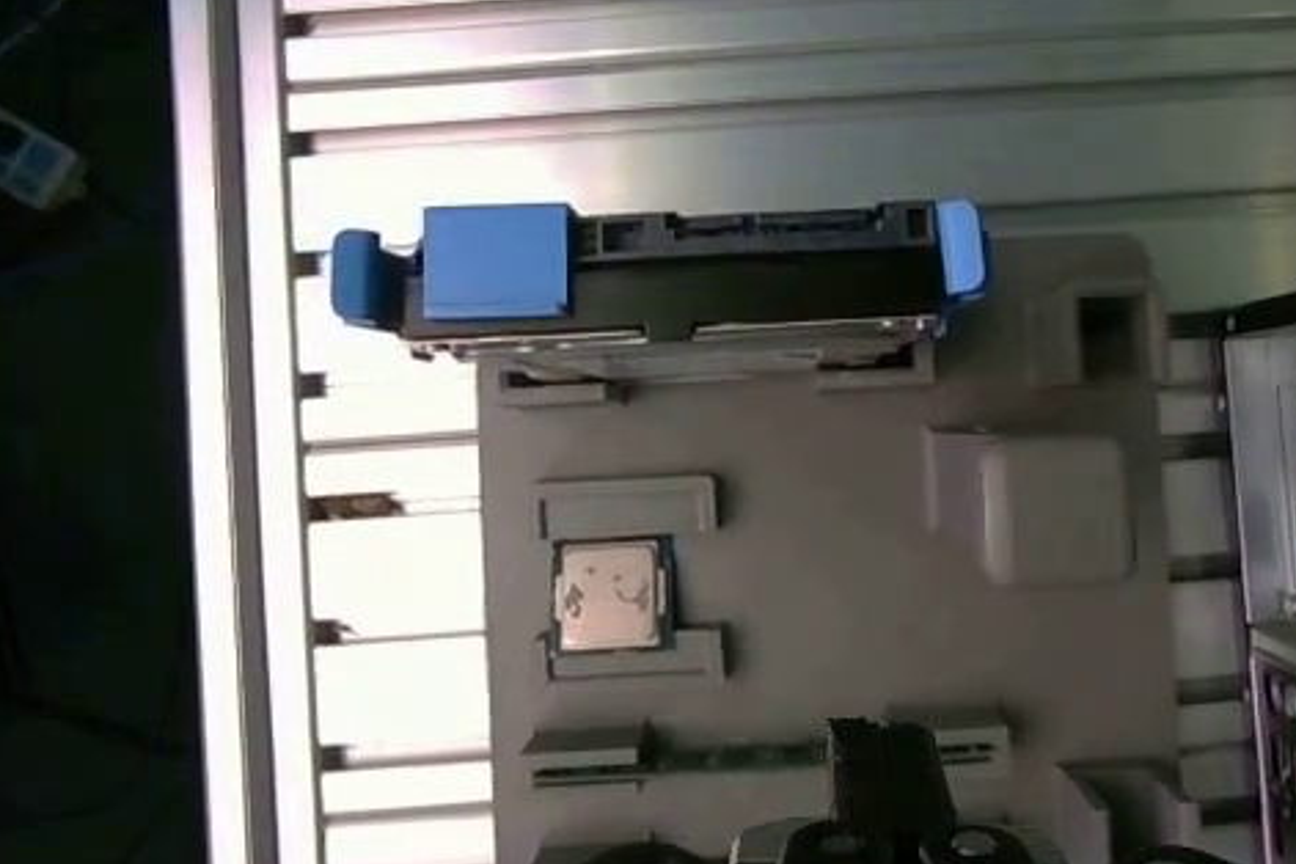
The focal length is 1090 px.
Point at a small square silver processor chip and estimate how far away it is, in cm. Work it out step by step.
Position in the image: (609, 601)
Edge pixels: (554, 597), (664, 597)
Apparent size = 664 - 554 = 110 px
Real size ~ 3.4 cm
Depth = focal length * real size / apparent size = 1090 * 3.4 / 110 = 33.7 cm
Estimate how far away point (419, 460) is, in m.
0.351
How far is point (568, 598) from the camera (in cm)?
33.3
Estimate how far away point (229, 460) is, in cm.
34.9
